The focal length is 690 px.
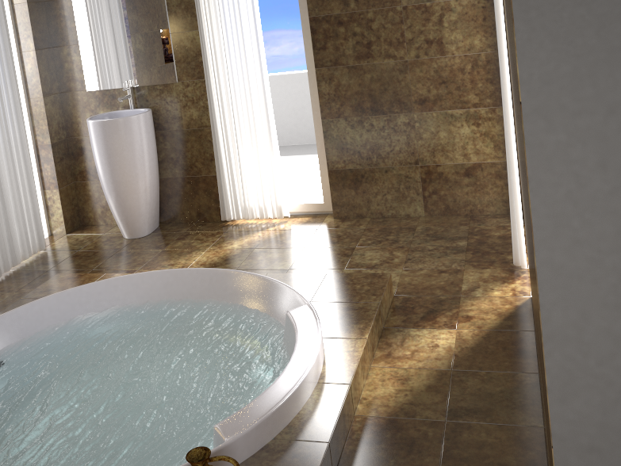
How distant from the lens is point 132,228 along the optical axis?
16.4 feet

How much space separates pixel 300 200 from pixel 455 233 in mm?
1548

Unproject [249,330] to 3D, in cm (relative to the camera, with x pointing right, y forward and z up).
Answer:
(-28, 333, -44)

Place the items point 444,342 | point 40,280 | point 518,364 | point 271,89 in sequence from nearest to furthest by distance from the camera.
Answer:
point 518,364 → point 444,342 → point 40,280 → point 271,89

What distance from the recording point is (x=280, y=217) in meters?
4.96

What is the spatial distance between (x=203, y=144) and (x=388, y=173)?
1364mm

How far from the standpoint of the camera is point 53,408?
289 centimetres

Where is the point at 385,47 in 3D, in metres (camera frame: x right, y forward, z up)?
(0.50, 4.40, 1.20)

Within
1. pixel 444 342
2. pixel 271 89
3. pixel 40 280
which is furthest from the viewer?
pixel 271 89

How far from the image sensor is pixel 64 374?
123 inches

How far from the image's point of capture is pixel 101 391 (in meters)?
2.99

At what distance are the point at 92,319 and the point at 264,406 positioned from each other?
4.83ft

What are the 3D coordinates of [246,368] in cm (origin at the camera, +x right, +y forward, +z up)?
(-27, 302, -54)

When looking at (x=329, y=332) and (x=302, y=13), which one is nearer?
(x=329, y=332)

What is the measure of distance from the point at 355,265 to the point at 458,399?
141 cm

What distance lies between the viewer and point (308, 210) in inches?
199

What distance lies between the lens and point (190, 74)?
483 cm

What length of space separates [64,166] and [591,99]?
514 cm

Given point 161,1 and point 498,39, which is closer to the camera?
point 498,39

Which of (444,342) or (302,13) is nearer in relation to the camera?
(444,342)

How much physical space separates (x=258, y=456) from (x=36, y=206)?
317 centimetres

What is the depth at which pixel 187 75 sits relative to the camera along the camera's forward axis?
4.84 metres

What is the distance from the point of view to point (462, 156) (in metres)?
4.53
